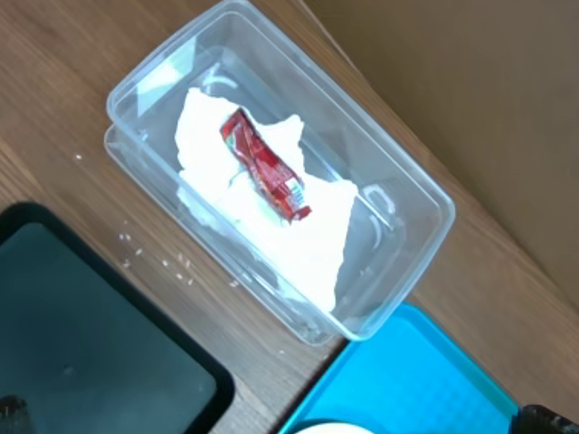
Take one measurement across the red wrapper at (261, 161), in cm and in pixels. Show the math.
Physical size ≈ 13.4 cm
Endpoints: (227, 120), (305, 215)
Size in pixels = √((305 - 227)² + (215 - 120)²) = 123 px
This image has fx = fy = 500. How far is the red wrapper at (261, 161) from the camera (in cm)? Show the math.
Depth = focal length · physical size / size in pixels = 500 · 13.4 / 123 = 54.5 cm
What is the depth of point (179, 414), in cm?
48.4
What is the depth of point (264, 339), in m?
0.528
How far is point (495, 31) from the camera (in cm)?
48.1
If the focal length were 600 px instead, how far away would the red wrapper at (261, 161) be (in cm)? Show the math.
Depth = focal length · physical size / size in pixels = 600 · 13.4 / 123 = 65.4 cm
